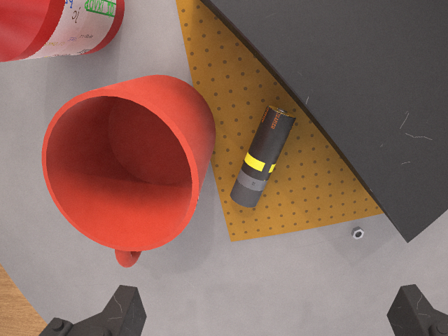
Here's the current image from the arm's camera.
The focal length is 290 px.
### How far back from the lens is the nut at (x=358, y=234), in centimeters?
about 22.9 centimeters

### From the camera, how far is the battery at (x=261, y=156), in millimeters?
about 187 millimeters

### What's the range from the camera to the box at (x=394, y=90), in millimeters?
about 112 millimeters

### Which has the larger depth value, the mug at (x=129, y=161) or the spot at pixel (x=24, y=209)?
the spot at pixel (x=24, y=209)

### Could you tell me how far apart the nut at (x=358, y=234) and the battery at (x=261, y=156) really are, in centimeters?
about 12.1 centimeters

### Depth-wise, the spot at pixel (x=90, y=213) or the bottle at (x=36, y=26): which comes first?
the bottle at (x=36, y=26)

